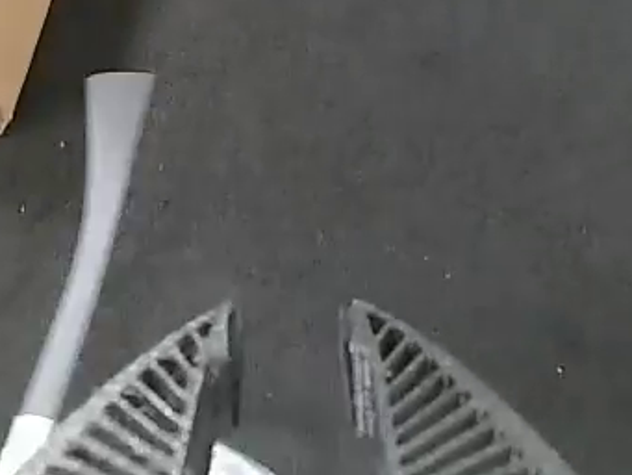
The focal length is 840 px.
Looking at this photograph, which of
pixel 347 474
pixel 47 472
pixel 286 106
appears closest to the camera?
pixel 47 472

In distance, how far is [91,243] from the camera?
24.2 cm

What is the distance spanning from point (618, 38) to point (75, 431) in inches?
8.84

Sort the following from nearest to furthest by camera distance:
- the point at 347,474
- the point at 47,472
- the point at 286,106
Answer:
1. the point at 47,472
2. the point at 347,474
3. the point at 286,106

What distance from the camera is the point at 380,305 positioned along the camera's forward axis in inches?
9.37

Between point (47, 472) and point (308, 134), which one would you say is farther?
point (308, 134)

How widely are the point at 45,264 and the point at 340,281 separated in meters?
0.083

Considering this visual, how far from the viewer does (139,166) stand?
250 millimetres

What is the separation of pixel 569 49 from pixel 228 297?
13.3 cm

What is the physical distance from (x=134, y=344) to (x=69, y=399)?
0.071 ft

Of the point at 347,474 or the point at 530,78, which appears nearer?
the point at 347,474

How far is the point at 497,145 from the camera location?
25.4 centimetres

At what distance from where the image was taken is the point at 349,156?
25.2 centimetres

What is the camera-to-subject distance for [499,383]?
0.232m

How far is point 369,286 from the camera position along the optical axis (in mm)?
240

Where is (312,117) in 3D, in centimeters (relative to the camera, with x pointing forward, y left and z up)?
(25.6, 0.1, 3.7)

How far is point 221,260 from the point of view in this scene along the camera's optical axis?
241 millimetres

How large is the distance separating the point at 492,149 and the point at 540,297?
4.8 centimetres

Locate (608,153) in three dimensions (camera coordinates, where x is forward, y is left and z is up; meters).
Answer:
(0.254, -0.089, 0.026)

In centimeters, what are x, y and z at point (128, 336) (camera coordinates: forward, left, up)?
(23.4, 5.1, -2.7)

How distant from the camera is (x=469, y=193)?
0.249 metres

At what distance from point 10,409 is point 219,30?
0.418 feet

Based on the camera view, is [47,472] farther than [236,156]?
No
